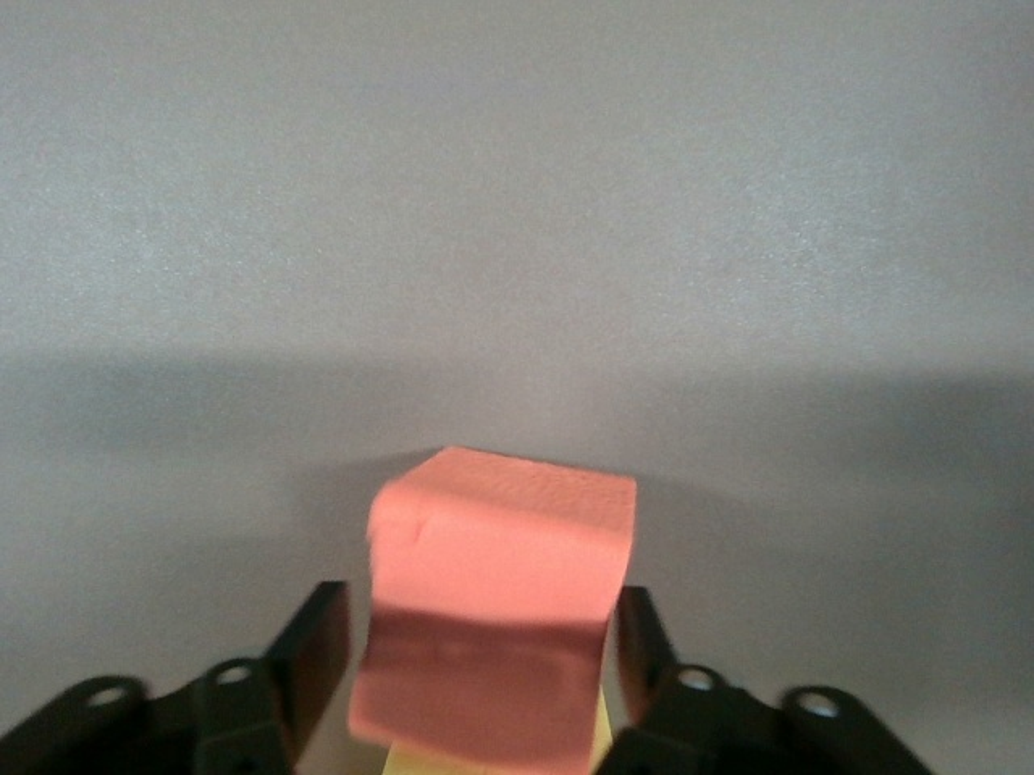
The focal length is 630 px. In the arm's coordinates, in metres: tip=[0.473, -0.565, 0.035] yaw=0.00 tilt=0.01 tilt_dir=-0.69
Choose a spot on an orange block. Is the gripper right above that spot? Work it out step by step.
Orange block: pixel (495, 622)
Where the gripper would land: (482, 631)
Gap right in the image ≈ 0.004 m
Gap up in the image ≈ 0.013 m
Image right, in the arm's axes = (cos(yaw), sin(yaw)) = (cos(0.00), sin(0.00)) = (1.000, 0.000)
Image up, in the arm's axes = (-sin(yaw), cos(yaw)) = (0.000, 1.000)
Move = gap right × image right + gap up × image up = 0.004 × (1.000, 0.000) + 0.013 × (0.000, 1.000) = (0.004, 0.013) m
Goal = tip + move = (0.473, -0.565) + (0.004, 0.013) = (0.477, -0.552) m
Length of the move = √(0.004² + 0.013²) = 0.014 m
Lined up (within 0.02 m)? 0.014 < 0.02, so yes
